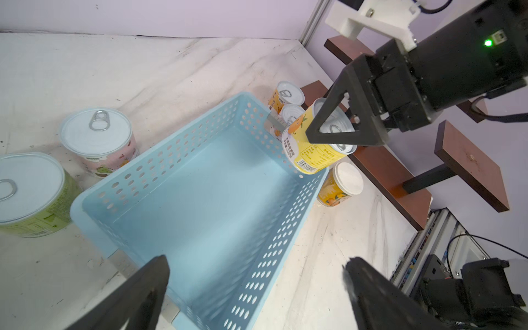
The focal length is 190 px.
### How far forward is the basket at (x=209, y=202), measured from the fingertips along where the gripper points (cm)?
18.6 cm

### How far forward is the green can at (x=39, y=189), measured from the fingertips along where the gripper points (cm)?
9.8 cm

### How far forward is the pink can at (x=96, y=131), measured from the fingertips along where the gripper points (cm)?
17.0 cm

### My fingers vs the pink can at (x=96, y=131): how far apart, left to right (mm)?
Left: 212 mm

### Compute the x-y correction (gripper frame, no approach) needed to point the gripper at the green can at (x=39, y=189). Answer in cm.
Left: 22.9 cm, then down: 2.3 cm

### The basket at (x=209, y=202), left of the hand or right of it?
Left

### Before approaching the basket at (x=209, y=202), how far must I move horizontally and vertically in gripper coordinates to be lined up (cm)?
Left: 8.3 cm, then down: 10.7 cm

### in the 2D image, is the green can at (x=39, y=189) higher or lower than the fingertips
Higher

